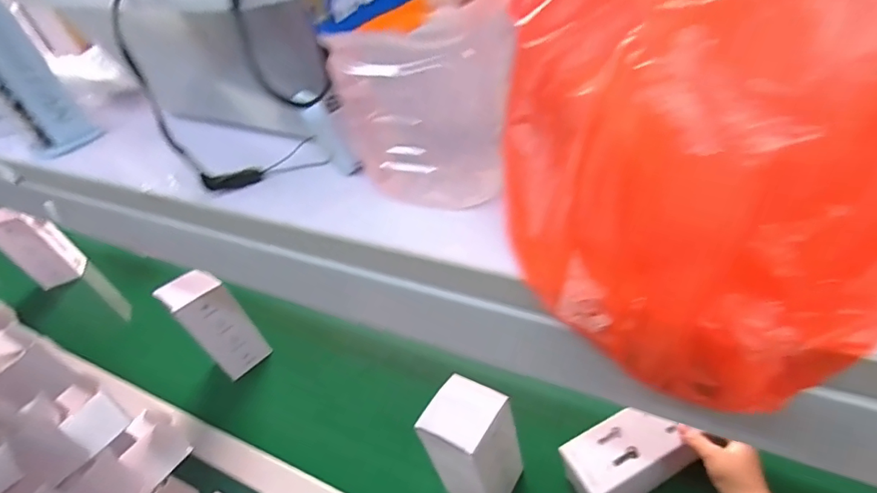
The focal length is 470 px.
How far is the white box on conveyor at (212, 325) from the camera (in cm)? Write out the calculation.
Opposite edges: (175, 278), (256, 364)
Physical size: about 18.4 cm
Size in the image = sqrt((256 - 175)^2 + (364 - 278)^2) = 118 px
Depth = focal length * physical size / size in the image = 470 * 18.4 / 118 = 73.3 cm
